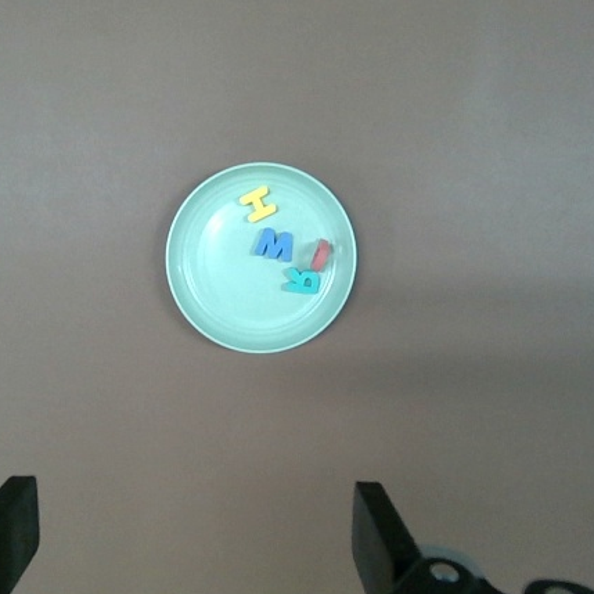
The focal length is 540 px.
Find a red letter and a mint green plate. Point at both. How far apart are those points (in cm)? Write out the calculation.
Red letter: pixel (321, 254), depth: about 57.8 cm
Mint green plate: pixel (212, 285), depth: about 59.0 cm
Gap in the image plane: about 12.3 cm
Depth gap = 59.0 - 57.8 = 1.2 cm
Distance = sqrt(gap in the image plane^2 + depth gap^2) = sqrt(12.3^2 + 1.2^2) = 12.4 cm
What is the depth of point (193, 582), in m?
0.64
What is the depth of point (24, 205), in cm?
58.3
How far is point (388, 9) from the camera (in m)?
0.55
